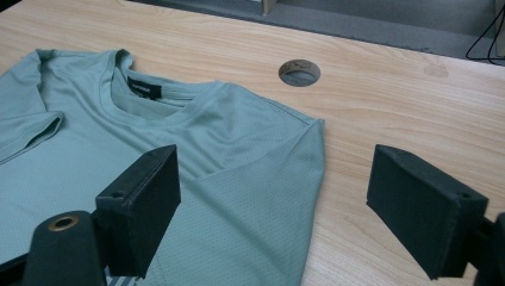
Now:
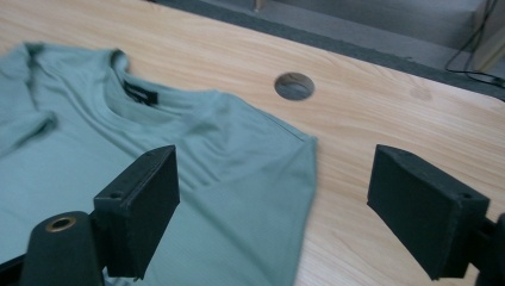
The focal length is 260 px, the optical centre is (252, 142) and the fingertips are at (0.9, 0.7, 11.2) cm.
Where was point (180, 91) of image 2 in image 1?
[183, 83]
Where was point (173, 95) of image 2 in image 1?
[176, 88]
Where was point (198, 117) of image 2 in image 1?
[201, 107]
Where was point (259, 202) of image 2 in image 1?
[265, 187]
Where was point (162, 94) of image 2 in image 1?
[165, 88]
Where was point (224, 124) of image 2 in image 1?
[228, 113]
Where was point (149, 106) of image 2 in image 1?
[153, 100]
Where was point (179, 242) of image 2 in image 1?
[182, 230]
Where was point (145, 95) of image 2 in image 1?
[149, 89]
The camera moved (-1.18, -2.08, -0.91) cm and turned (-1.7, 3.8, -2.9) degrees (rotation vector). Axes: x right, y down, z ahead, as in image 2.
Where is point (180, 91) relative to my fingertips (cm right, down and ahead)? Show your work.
Same point in image 1: (183, 83)
Lens distortion: small
Without the rotation = (183, 83) rotated by (1.7, -3.8, 2.9) degrees = (167, 70)
Disparity in y = 70 - 91 = -21 px
Pixels from centre = 70 - 142 = -72 px
Depth = (focal length * move down - pixels from centre * move ahead) / disparity = (260 * (-2.08) - (-72) * (-0.91)) / (-21) = (-540.8 - 65.52) / (-21) = -606.32 / (-21) = 28.9 cm
Right of the camera = (x - centre x) * depth / focal length = (180 - 252) * 28.9 / 260 = -8.0 cm
Down from the camera = (y - centre y) * depth / focal length = (91 - 142) * 28.9 / 260 = -5.7 cm
Offset = (right, down, depth) - fingertips = (-8.0, -5.7, 28.9) - (0.9, 0.7, 11.2) = (-8.9, -6.4, 17.7) cm
Between the fingers? no
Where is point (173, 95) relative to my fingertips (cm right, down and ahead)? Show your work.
Same point in image 1: (176, 88)
Lens distortion: small
Without the rotation = (176, 88) rotated by (1.7, -3.8, 2.9) degrees = (159, 74)
Disparity in y = 74 - 95 = -21 px
Pixels from centre = 74 - 142 = -68 px
Depth = (focal length * move down - pixels from centre * move ahead) / disparity = (260 * (-2.08) - (-68) * (-0.91)) / (-21) = (-540.8 - 61.88) / (-21) = -602.68 / (-21) = 28.7 cm
Right of the camera = (x - centre x) * depth / focal length = (173 - 252) * 28.7 / 260 = -8.7 cm
Down from the camera = (y - centre y) * depth / focal length = (95 - 142) * 28.7 / 260 = -5.2 cm
Offset = (right, down, depth) - fingertips = (-8.7, -5.2, 28.7) - (0.9, 0.7, 11.2) = (-9.6, -5.9, 17.5) cm
Between the fingers? no
